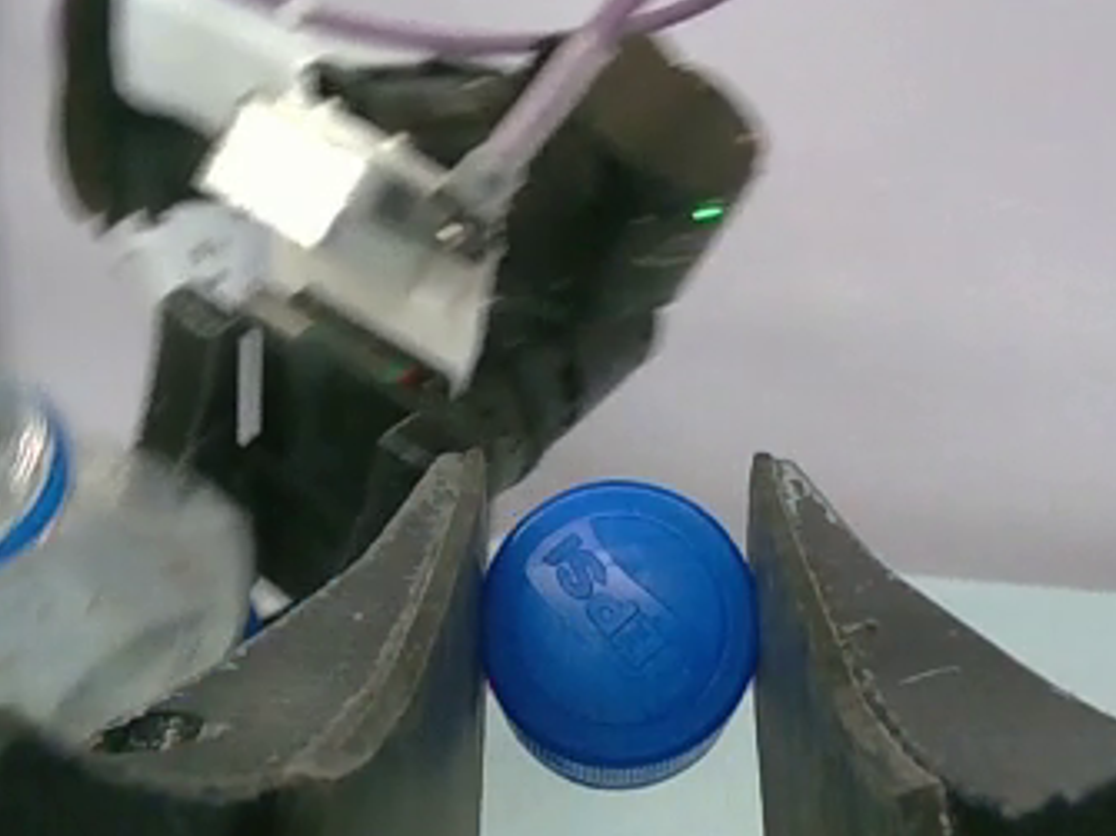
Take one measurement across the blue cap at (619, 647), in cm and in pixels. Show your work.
Real size ~ 3.1 cm
Endpoints: (619, 481), (619, 787)
Apparent size = 787 - 481 = 306 px
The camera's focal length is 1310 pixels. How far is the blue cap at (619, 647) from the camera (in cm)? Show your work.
Distance = focal length * real size / apparent size = 1310 * 3.1 / 306 = 13.3 cm
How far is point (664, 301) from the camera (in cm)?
37.4
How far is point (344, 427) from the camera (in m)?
0.318
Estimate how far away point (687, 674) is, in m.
0.131
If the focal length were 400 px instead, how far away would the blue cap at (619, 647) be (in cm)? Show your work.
Distance = focal length * real size / apparent size = 400 * 3.1 / 306 = 4.1 cm
